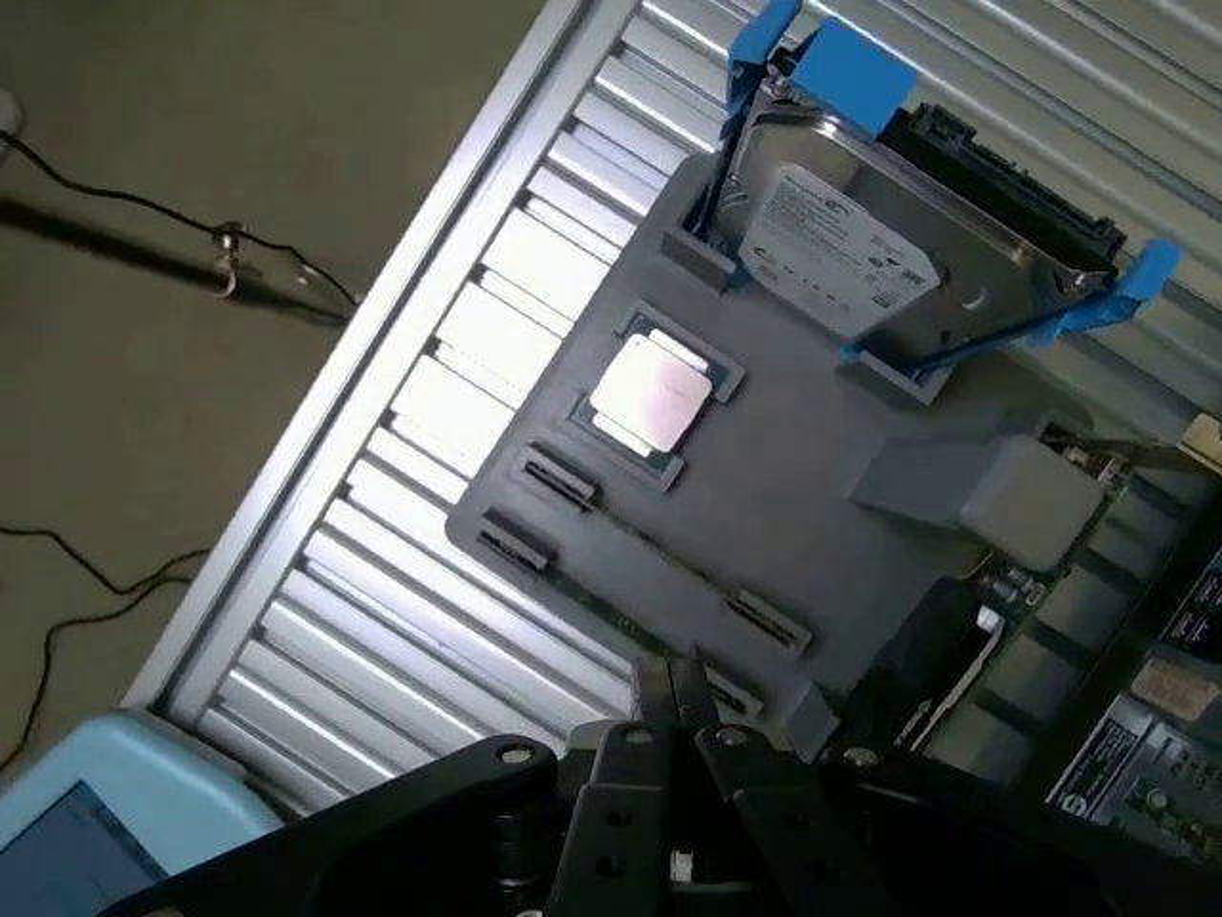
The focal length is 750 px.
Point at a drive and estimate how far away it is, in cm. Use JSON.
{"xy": [860, 230], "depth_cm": 22.3}
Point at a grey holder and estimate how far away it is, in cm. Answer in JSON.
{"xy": [802, 488], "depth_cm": 33.4}
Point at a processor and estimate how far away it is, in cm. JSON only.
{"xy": [653, 400], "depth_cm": 32.2}
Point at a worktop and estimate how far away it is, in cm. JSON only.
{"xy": [442, 383], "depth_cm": 34.9}
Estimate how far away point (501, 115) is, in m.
0.342
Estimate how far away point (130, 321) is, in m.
1.257
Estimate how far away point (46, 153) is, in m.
1.247
